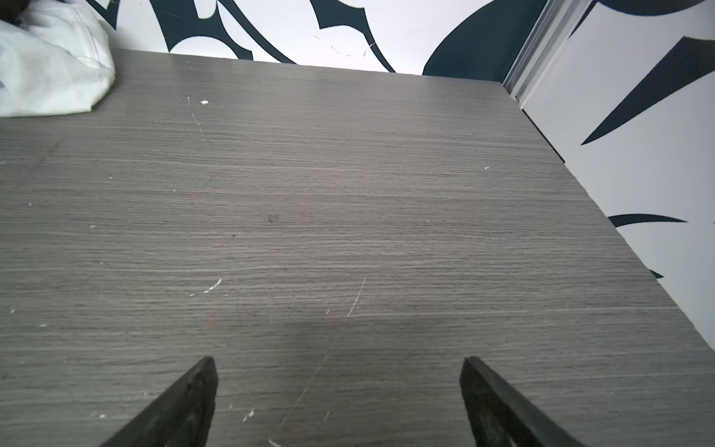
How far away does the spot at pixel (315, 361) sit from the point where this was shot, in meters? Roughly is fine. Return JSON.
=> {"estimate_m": 0.14}
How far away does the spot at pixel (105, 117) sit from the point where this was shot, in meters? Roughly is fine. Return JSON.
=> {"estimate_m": 0.25}
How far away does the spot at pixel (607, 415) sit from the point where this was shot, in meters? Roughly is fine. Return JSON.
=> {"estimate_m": 0.14}
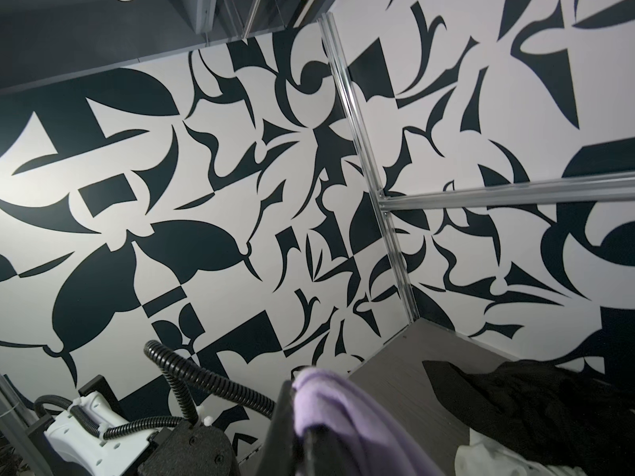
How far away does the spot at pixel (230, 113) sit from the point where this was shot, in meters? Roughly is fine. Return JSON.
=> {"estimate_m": 0.68}
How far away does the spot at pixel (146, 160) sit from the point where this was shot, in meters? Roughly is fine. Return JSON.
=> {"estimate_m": 0.60}
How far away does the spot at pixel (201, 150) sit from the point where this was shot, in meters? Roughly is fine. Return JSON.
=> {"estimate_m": 0.65}
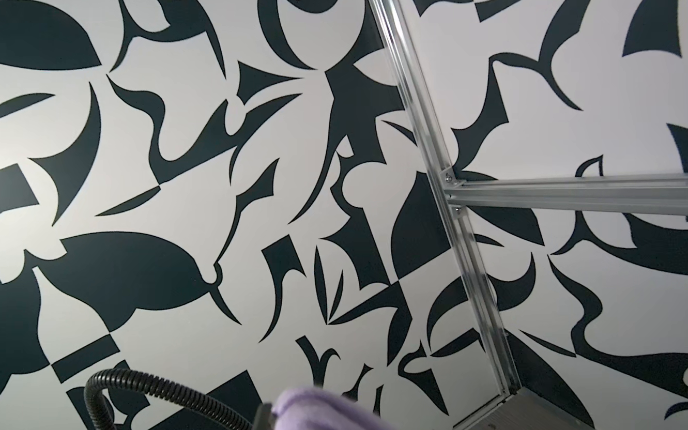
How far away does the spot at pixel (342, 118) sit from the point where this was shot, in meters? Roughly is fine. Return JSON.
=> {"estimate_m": 0.64}
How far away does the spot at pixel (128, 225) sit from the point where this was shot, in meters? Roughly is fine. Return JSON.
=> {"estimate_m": 0.50}
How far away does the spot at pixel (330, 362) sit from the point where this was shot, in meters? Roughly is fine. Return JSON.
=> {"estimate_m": 0.66}
